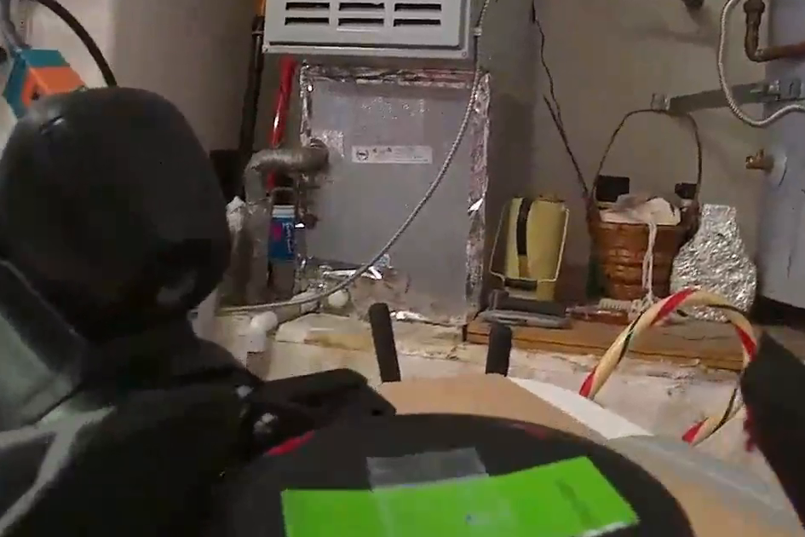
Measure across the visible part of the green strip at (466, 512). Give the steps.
Physical size ~ 4.9 cm
Edge pixels: (286, 534), (620, 495)
Apparent size = sqrt((620 - 286)**2 + (534 - 495)**2) = 336 px
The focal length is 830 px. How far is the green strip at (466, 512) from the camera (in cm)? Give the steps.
Depth = focal length * physical size / apparent size = 830 * 4.9 / 336 = 12.1 cm
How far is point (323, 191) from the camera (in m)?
1.547
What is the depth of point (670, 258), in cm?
156.8
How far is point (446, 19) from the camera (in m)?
1.321
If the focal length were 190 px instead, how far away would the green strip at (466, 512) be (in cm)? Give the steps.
Depth = focal length * physical size / apparent size = 190 * 4.9 / 336 = 2.8 cm
